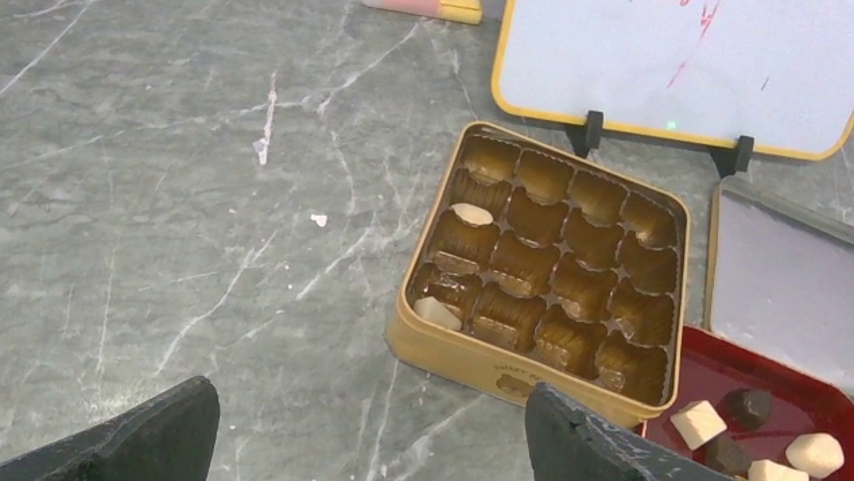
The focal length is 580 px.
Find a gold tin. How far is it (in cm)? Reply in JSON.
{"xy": [555, 279], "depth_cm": 40.4}
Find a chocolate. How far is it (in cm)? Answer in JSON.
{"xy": [745, 404], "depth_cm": 40.9}
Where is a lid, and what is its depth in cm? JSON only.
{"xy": [808, 302], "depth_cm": 48.9}
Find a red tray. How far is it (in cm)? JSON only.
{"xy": [721, 367], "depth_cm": 43.9}
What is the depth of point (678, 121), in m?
0.513
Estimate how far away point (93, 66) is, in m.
0.459
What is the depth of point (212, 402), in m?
0.145
